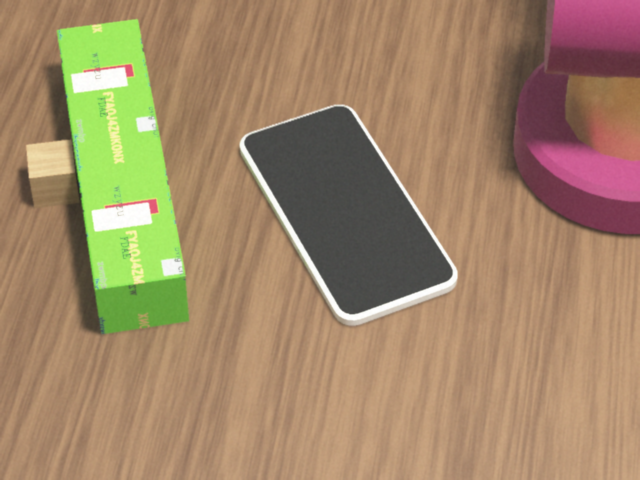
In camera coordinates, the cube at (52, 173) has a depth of 105.2 cm.
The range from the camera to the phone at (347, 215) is 105.4 cm.
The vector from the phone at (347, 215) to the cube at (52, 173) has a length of 16.4 cm.
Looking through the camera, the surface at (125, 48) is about 109.4 cm away.
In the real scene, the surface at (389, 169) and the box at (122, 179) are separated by 15.3 cm, point to point.
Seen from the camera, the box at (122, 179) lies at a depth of 103.0 cm.
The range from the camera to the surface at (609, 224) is 104.8 cm.
